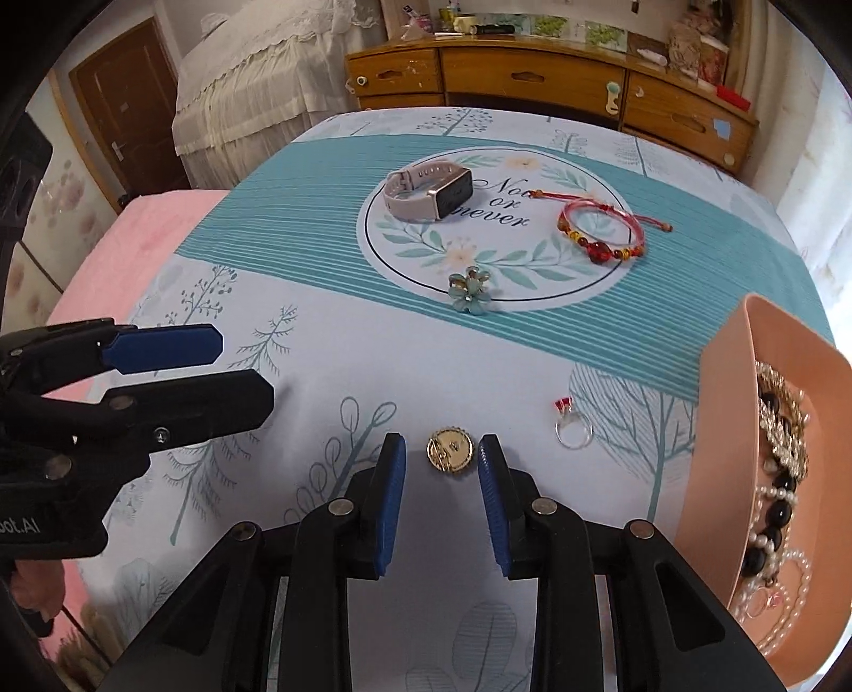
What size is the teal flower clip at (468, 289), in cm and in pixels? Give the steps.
Physical size ≈ 2.3 cm
Endpoints: (468, 268), (470, 313)
Size in pixels = √((470 − 468)² + (313 − 268)²) = 45 px
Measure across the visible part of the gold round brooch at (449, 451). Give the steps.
Physical size ≈ 1.9 cm
Endpoints: (449, 427), (449, 472)
Size in pixels = 472 − 427 = 45 px
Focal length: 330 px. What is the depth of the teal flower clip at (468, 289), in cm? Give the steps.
Depth = focal length × physical size / size in pixels = 330 × 2.3 / 45 = 16.9 cm
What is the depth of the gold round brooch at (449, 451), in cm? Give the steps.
Depth = focal length × physical size / size in pixels = 330 × 1.9 / 45 = 13.9 cm
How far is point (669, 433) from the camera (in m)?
0.122
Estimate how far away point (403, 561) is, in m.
0.113
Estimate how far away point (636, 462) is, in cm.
11.9
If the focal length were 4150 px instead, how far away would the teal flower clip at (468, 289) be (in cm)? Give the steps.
Depth = focal length × physical size / size in pixels = 4150 × 2.3 / 45 = 212.1 cm
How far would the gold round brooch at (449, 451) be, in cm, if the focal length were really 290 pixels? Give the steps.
Depth = focal length × physical size / size in pixels = 290 × 1.9 / 45 = 12.2 cm
